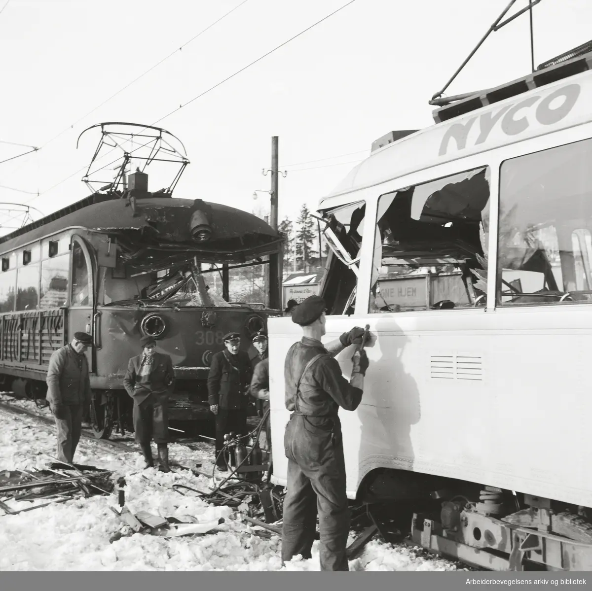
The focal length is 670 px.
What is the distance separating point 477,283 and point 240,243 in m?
6.70

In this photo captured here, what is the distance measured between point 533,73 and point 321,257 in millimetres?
2230

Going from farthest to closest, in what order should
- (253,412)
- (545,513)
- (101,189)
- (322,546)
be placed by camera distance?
(101,189) > (253,412) > (322,546) > (545,513)

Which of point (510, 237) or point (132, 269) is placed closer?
point (510, 237)

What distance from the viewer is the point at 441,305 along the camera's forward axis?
4.00 m

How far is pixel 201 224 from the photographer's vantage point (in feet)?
31.2

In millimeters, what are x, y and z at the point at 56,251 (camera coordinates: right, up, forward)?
(-3676, 681, 10289)

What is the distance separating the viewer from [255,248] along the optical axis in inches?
408

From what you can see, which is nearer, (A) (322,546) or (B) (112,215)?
(A) (322,546)

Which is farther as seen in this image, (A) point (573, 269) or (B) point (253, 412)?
(B) point (253, 412)

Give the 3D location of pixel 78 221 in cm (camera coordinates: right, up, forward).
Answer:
(-312, 106, 960)

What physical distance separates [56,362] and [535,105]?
5.70 meters

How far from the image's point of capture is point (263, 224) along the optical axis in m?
10.5

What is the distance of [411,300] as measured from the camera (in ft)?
13.2

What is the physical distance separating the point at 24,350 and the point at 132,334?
141 inches

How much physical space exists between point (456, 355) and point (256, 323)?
647 centimetres

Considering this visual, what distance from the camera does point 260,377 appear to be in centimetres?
672

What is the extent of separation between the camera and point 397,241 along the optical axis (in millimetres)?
4445

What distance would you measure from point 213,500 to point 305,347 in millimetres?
2532

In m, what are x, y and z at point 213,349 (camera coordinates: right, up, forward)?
(-1.15, -0.75, 9.34)

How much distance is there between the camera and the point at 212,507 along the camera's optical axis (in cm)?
559

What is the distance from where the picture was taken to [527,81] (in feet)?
11.7

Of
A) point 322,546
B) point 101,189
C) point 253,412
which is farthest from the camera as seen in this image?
point 101,189
